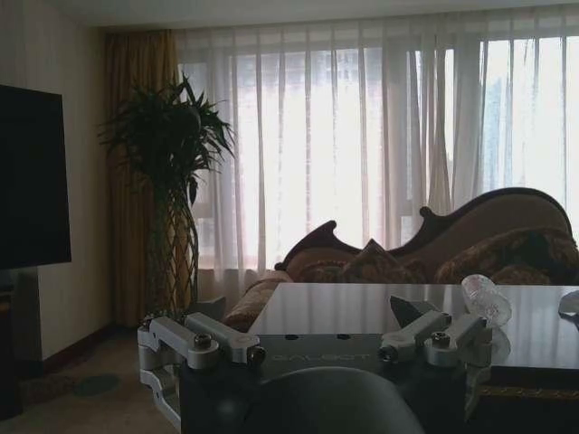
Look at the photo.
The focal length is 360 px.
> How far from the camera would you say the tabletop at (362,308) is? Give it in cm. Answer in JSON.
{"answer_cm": 67}
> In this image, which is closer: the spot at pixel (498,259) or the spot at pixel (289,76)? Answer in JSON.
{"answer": "spot at pixel (498,259)"}
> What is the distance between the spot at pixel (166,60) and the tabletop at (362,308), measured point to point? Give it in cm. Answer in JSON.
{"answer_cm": 258}
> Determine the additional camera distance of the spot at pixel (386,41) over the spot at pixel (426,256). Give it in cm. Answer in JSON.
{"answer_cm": 56}
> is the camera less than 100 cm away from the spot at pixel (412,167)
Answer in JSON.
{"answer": false}
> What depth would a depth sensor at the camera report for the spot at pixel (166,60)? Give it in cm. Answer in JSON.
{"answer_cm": 261}
